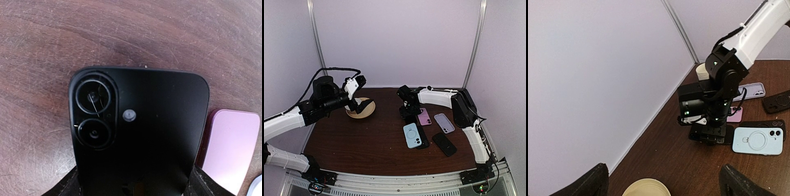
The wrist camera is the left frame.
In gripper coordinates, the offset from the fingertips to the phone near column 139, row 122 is 0.1 in to the right, 1.9 in up and 0.3 in back.
